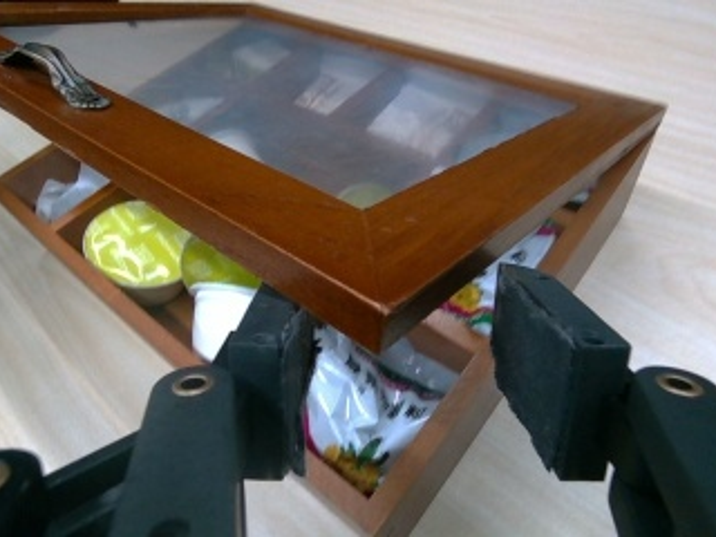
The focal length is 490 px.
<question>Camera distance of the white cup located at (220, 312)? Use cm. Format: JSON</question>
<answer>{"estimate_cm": 18.3}</answer>
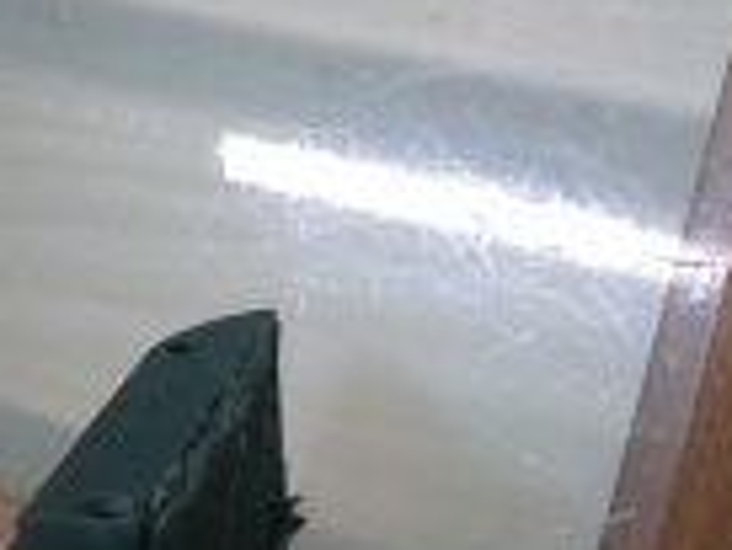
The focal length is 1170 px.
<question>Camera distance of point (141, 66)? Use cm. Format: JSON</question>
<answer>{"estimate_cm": 24.2}</answer>
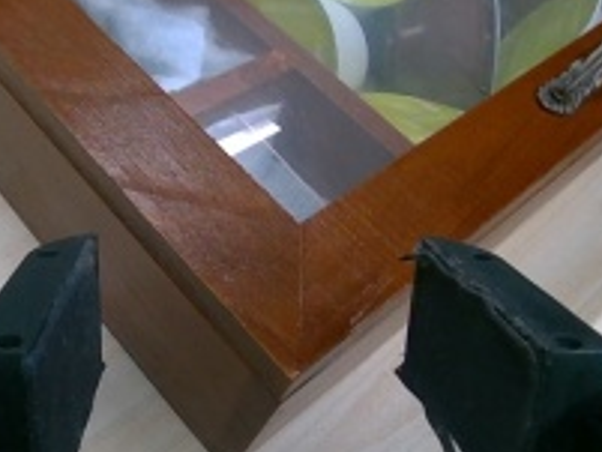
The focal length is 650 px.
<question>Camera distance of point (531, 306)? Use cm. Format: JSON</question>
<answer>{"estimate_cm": 8.3}</answer>
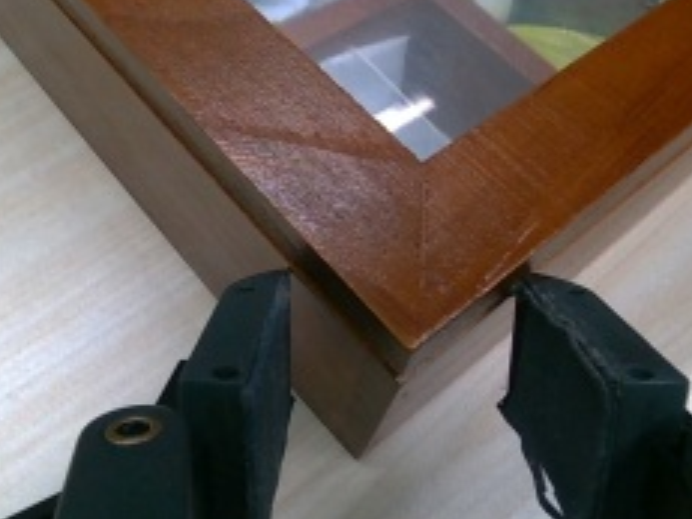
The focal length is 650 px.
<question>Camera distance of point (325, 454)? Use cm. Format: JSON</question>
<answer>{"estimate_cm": 13.9}</answer>
